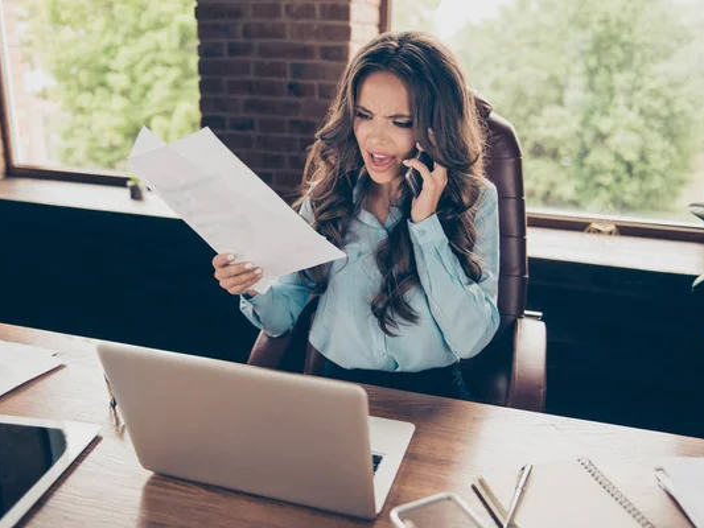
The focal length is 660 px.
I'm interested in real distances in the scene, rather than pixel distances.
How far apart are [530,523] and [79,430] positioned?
69 cm

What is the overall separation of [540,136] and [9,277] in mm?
2325

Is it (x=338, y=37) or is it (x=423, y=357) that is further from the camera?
(x=338, y=37)

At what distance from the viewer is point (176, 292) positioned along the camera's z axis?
8.62 ft

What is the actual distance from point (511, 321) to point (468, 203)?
1.13ft

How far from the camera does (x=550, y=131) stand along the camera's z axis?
235 cm

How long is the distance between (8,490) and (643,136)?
7.03 ft

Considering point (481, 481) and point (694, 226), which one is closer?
point (481, 481)

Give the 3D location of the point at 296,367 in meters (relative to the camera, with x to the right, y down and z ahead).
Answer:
(-0.14, 0.26, 1.62)

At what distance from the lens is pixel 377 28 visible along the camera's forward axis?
250cm

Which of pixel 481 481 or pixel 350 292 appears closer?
pixel 481 481

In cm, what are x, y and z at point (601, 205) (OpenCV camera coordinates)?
(90, -21, 237)

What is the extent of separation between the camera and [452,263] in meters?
1.34

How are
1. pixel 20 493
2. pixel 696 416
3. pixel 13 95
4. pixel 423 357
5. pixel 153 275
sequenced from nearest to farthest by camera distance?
pixel 20 493, pixel 423 357, pixel 696 416, pixel 153 275, pixel 13 95

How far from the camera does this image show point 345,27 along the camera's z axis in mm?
2312

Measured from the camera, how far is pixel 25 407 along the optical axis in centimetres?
111

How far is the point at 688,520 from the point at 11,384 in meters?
1.10

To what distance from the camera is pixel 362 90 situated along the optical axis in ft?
4.56

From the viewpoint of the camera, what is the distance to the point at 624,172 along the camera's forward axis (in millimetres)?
2308

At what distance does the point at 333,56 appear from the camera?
236cm

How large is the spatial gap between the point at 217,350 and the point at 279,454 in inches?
75.1

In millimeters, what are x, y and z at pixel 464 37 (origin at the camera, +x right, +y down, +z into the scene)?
(406, -819, 2379)

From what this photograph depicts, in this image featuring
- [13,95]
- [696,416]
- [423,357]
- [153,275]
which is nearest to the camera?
[423,357]
